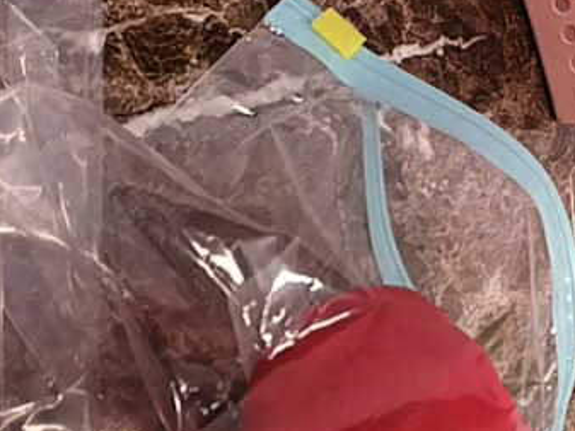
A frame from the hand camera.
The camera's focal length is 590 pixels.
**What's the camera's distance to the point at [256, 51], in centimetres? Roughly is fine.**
Close to 17 centimetres.

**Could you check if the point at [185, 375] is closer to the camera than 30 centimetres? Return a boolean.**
True

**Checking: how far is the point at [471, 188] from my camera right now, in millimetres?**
Somewhere near 229 millimetres.

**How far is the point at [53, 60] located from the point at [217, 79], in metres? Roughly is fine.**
It's about 0.05 metres.

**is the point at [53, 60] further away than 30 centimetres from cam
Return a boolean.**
False

